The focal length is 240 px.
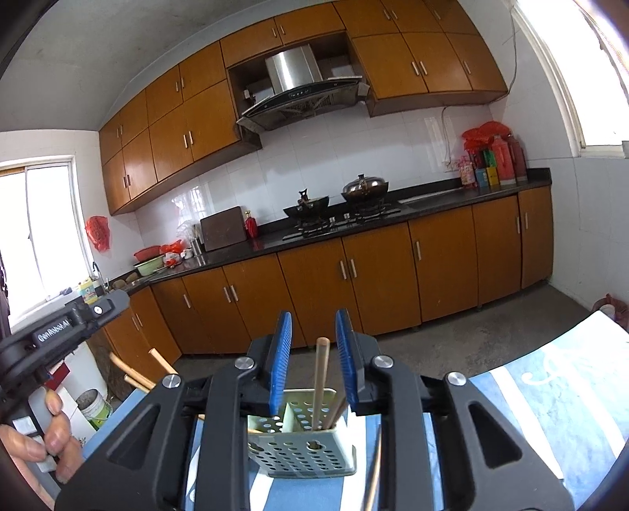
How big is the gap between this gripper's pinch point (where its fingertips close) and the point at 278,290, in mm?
1332

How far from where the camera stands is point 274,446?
20.5 centimetres

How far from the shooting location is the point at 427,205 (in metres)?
1.30

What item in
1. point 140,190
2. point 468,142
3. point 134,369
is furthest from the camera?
point 140,190

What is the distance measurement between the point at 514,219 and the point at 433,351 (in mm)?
945

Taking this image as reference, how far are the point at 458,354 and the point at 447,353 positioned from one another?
0.233ft

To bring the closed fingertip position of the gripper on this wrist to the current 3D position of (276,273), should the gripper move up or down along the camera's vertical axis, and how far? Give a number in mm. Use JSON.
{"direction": "down", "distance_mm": 68}

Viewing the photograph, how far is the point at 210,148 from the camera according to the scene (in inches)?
57.23

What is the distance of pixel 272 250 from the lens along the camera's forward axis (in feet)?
4.50

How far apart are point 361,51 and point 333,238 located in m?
1.27

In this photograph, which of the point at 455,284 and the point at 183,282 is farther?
the point at 183,282

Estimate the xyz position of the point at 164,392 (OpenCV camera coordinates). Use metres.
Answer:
(-0.052, 0.048, 0.062)

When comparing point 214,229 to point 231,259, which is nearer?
point 231,259

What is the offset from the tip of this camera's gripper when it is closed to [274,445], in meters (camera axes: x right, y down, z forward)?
(-0.044, 0.171, 0.074)

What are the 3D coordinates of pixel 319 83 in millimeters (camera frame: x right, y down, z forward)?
(33, -1010, 1166)

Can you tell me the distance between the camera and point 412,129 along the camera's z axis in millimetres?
1568

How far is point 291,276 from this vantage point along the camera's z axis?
139.6 cm

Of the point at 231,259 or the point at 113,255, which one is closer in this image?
the point at 231,259

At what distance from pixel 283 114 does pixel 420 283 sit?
1.41 m

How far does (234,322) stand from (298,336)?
0.44 m

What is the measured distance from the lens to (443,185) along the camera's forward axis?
1628 mm

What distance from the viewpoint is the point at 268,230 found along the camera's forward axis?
6.232ft

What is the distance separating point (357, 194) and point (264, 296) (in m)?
0.84

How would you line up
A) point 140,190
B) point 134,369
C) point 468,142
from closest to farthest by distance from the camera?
point 134,369 → point 468,142 → point 140,190

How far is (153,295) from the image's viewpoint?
1604 mm

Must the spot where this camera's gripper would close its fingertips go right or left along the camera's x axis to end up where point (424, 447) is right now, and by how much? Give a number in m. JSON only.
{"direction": "right", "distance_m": 0.028}

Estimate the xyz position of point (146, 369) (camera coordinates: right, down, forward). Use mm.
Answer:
(-1220, 832, 1309)
